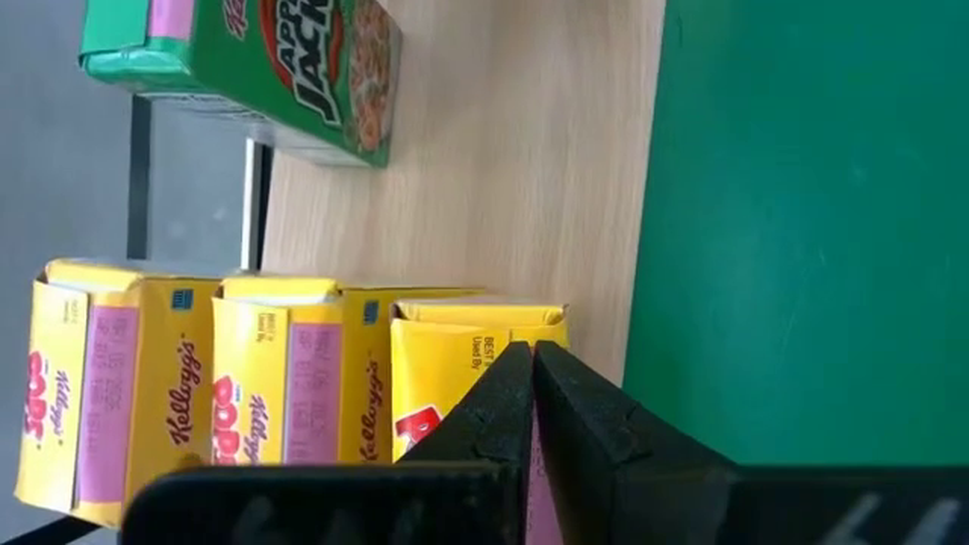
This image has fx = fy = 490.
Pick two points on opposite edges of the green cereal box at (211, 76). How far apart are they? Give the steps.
Actual size ≈ 12.4 cm
Edge pixels: (87, 71), (394, 84)
Size in the image = √((394 - 87)² + (84 - 71)²) = 307 px
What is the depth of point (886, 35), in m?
0.234
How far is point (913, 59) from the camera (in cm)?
23.1
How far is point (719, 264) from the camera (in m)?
0.252
